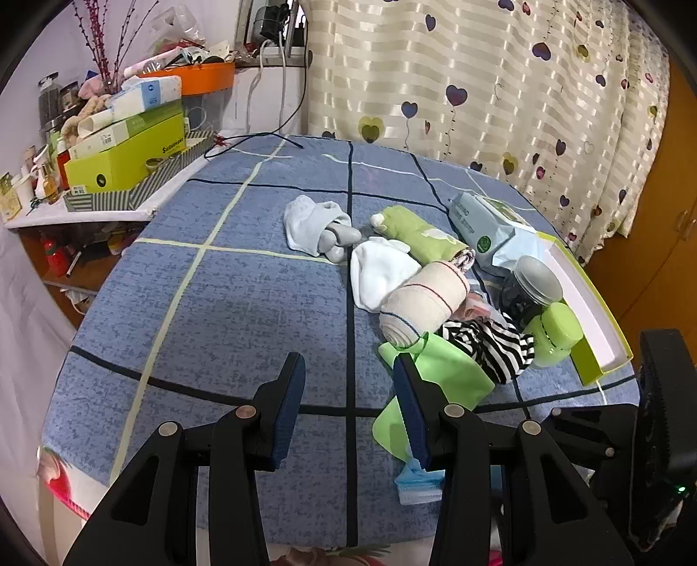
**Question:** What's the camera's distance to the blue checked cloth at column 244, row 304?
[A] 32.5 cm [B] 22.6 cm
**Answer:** B

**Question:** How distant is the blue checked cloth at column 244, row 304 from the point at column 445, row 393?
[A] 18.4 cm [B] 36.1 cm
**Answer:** A

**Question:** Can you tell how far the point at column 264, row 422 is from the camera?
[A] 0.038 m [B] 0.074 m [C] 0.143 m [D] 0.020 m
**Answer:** B

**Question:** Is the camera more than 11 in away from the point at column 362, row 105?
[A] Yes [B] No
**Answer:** A

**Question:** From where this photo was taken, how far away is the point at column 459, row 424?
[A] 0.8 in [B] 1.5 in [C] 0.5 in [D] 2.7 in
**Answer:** D

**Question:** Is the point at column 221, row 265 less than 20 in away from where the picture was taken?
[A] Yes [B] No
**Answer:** A

